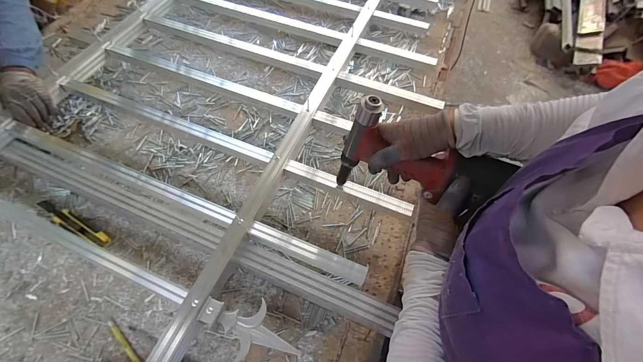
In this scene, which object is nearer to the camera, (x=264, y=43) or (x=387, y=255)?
(x=387, y=255)

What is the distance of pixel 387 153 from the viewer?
1.492ft

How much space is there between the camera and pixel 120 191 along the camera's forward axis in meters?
0.588

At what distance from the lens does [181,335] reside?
446 millimetres

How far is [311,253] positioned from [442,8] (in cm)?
94.1

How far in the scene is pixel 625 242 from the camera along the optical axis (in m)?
0.151

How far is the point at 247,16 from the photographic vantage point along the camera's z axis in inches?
34.25

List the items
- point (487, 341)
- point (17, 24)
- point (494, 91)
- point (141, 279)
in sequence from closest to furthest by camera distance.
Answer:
point (487, 341), point (141, 279), point (17, 24), point (494, 91)

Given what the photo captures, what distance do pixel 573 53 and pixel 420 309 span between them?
6.722 ft

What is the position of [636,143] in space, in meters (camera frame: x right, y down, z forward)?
(0.184, -0.022, 0.188)

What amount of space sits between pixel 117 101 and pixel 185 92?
163 mm

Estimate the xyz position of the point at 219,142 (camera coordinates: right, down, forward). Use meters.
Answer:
(-0.201, -0.077, 0.633)

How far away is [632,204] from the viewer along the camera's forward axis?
0.190 m

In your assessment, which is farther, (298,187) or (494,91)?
(494,91)

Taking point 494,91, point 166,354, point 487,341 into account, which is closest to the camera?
point 487,341

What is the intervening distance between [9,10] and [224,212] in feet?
2.073

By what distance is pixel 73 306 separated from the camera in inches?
20.44

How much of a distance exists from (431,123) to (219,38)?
2.007ft

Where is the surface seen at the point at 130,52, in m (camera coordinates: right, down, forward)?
(-0.452, -0.305, 0.762)

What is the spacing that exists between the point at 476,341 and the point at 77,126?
84.1 centimetres

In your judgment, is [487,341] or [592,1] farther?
[592,1]

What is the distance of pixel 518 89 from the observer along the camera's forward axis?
182.0 centimetres

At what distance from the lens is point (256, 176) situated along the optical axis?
0.682m
